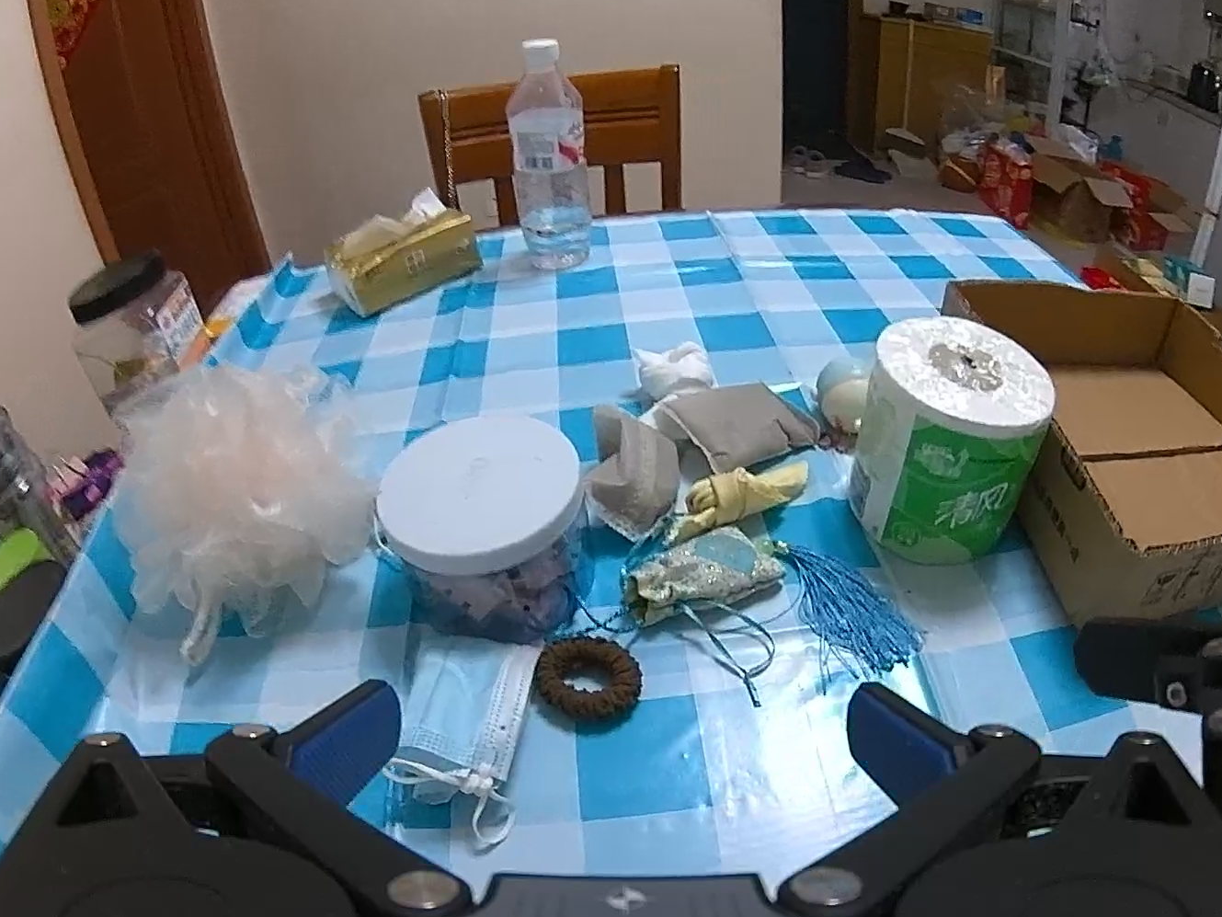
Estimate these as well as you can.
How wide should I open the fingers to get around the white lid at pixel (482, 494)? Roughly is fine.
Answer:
Roughly 93 mm.
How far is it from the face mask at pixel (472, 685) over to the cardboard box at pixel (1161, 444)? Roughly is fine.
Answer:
That's roughly 468 mm.
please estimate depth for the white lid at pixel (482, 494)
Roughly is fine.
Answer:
The depth is 296 mm.
